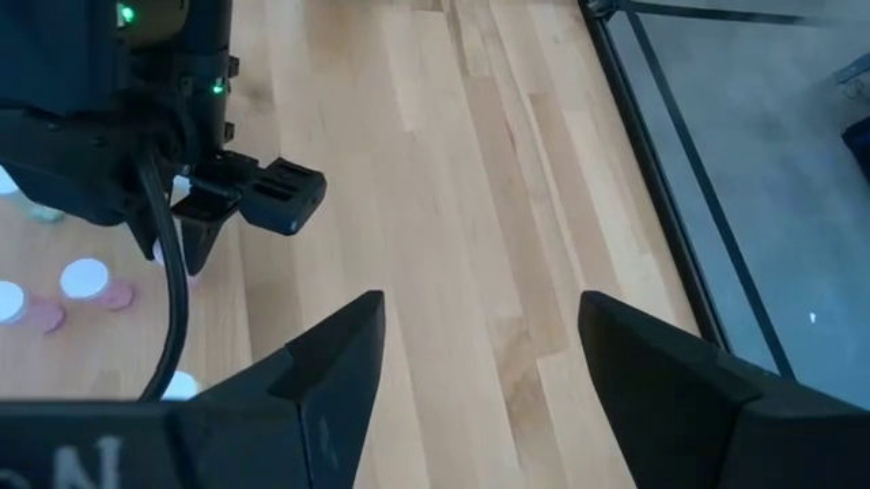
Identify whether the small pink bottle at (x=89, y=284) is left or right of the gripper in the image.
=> left
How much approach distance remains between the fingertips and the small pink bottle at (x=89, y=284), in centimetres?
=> 16.2
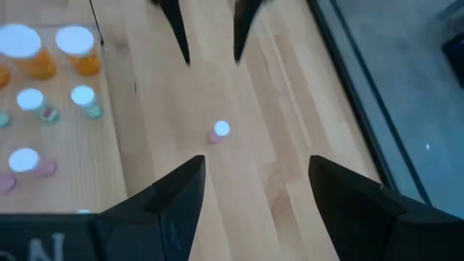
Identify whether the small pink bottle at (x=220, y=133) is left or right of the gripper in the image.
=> left
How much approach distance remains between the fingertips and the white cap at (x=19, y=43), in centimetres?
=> 21.6
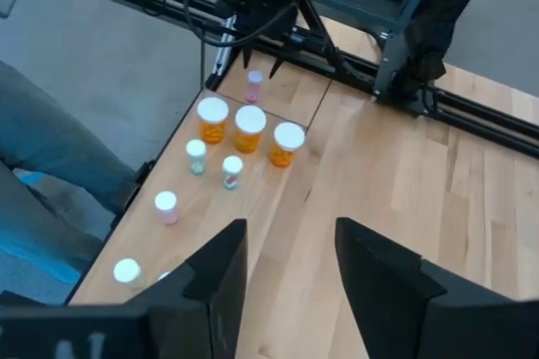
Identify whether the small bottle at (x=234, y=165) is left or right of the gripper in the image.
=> left
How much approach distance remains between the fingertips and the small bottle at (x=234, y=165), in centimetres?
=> 32.7
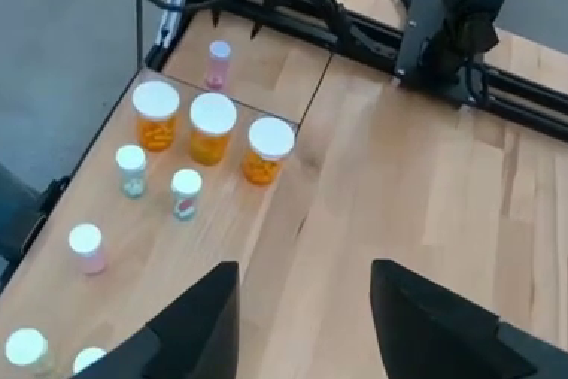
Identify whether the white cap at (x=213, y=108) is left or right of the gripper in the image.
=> left
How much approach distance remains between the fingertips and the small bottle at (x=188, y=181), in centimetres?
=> 32.5
